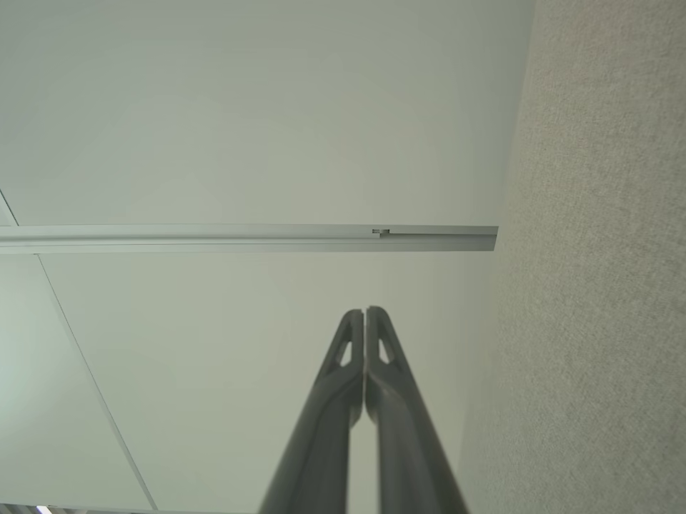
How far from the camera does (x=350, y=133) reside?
640mm

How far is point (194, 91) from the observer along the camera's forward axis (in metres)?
0.633

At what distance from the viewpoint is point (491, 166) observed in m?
0.644

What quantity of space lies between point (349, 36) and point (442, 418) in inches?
33.66

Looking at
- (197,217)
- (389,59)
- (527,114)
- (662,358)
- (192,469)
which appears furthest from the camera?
(192,469)

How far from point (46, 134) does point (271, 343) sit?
59.0cm

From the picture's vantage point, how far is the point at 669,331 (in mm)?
146

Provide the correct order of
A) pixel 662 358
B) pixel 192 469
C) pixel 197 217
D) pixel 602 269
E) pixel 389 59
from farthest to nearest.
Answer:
pixel 192 469 → pixel 197 217 → pixel 389 59 → pixel 602 269 → pixel 662 358

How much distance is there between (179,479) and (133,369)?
404mm

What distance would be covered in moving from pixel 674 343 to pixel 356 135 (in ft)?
1.872

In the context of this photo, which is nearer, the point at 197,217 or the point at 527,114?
the point at 527,114

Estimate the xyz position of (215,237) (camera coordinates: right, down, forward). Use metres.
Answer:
(-0.259, -0.039, 0.736)

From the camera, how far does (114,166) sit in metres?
0.692

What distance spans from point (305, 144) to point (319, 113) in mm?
57

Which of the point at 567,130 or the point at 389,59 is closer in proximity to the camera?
the point at 567,130

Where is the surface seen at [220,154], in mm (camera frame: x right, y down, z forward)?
(-223, -186, 670)

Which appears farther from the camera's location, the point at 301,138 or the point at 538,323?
the point at 301,138

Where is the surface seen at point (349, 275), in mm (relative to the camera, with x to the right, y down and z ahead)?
(15, 42, 756)

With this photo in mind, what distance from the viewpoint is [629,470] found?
0.524 feet

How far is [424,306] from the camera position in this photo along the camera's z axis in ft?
2.524

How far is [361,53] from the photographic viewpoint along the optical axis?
59.4 centimetres

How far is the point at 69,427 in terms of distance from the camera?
3.154 ft

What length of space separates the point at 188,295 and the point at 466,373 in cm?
67.0
